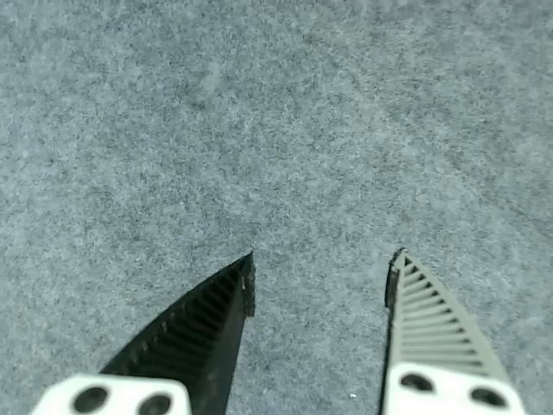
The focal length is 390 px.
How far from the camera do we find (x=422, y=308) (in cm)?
9.7

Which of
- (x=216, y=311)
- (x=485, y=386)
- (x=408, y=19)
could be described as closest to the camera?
(x=485, y=386)

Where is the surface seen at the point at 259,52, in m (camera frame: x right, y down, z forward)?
(-0.008, -0.076, 0.192)

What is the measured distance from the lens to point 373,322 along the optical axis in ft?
0.631

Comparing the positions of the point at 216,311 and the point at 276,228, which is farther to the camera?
the point at 276,228

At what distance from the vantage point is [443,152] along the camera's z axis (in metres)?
0.187

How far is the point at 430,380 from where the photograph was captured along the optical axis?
0.237 ft

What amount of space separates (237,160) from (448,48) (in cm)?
11.3

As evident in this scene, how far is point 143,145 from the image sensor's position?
199mm

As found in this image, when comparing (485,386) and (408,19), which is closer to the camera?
(485,386)

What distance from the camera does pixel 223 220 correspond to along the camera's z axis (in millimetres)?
196

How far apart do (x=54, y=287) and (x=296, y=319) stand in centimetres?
12.7

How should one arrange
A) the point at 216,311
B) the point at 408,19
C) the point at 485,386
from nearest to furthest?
the point at 485,386 < the point at 216,311 < the point at 408,19

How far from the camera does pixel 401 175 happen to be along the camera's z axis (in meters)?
0.188

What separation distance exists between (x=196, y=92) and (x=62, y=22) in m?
0.078

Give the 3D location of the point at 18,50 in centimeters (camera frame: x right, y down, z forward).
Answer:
(-13.3, -8.1, 20.1)

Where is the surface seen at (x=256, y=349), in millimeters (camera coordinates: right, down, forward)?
(-10, 72, 198)

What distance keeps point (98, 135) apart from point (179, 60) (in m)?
0.057

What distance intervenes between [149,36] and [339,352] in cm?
18.3

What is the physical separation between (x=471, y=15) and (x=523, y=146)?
0.216 feet

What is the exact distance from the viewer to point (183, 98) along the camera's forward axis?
19.7 cm

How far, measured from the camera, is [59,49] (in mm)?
200

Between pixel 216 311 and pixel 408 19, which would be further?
pixel 408 19
